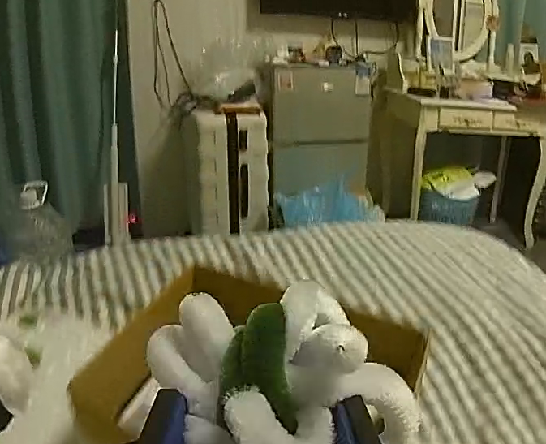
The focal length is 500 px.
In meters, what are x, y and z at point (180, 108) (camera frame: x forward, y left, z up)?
(2.050, 0.384, 0.482)

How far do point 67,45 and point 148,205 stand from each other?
2.697ft

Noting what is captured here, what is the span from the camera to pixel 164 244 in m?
0.69

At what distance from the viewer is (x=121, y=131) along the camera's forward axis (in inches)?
82.27

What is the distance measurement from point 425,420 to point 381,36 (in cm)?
206.5

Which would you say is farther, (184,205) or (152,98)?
(184,205)

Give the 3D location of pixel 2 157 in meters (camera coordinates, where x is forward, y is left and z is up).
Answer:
(2.019, 1.215, 0.320)

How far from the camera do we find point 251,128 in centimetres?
179.5

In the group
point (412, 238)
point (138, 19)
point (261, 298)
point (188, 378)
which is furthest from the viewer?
point (138, 19)

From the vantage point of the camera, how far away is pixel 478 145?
2.36 meters

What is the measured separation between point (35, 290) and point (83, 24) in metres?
1.73

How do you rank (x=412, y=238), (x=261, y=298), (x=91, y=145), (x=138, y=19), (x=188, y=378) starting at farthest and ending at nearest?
(x=91, y=145), (x=138, y=19), (x=412, y=238), (x=261, y=298), (x=188, y=378)

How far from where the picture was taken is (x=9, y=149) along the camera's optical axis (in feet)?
6.66

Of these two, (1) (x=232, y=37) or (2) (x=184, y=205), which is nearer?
(1) (x=232, y=37)

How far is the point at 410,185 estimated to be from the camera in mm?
2083

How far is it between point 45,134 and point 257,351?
2.20 meters

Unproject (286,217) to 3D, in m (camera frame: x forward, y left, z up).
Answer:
(1.706, -0.047, 0.017)

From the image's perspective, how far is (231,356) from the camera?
124mm

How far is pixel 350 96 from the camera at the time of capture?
1898mm

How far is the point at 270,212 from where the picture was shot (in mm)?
1932

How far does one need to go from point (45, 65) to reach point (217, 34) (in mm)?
747

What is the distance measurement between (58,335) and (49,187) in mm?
1833

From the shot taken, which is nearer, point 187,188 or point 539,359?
point 539,359
